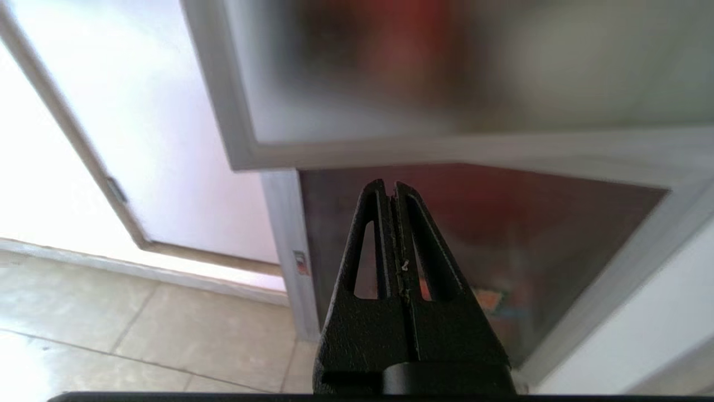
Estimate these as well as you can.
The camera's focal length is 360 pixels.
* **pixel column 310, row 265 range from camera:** 30.9 inches.
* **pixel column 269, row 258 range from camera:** 47.0 inches.
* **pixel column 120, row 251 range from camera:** 51.1 inches.
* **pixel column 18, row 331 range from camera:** 48.1 inches.
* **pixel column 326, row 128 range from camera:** 14.2 inches.
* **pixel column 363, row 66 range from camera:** 12.5 inches.
